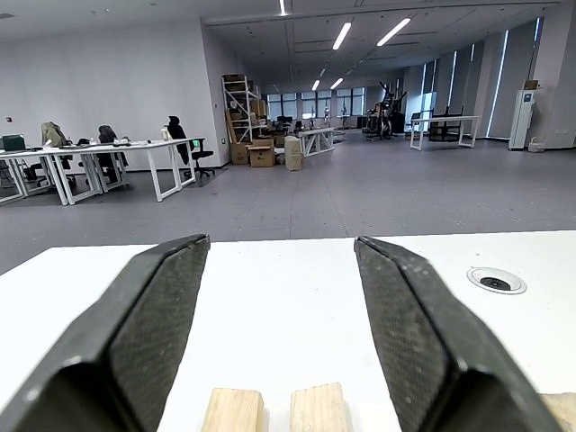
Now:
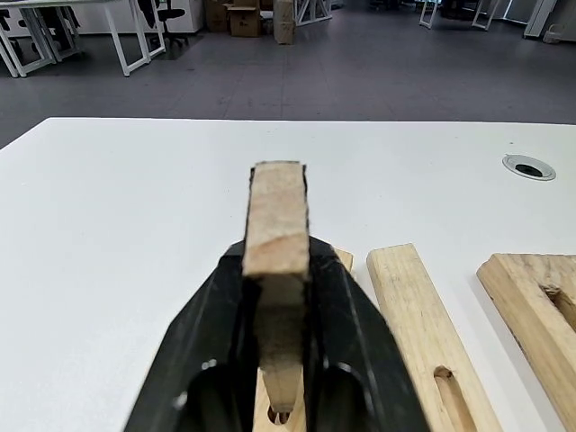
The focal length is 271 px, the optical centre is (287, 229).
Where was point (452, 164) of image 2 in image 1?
hidden
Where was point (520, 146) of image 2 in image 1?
[487, 257]
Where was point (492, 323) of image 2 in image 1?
out of view
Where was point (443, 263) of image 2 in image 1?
[386, 407]
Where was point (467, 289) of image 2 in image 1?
out of view
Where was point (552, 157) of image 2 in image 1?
[521, 268]
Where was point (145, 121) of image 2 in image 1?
[130, 247]
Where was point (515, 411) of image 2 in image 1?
out of view
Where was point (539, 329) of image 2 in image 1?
out of view
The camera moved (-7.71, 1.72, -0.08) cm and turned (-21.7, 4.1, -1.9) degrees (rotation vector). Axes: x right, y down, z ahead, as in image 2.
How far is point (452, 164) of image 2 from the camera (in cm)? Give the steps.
Match in image 1: hidden, so can't triangulate
Depth ≈ 32.9 cm
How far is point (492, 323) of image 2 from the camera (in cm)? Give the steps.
Match in image 1: out of view, so can't triangulate
Depth ≈ 18.6 cm
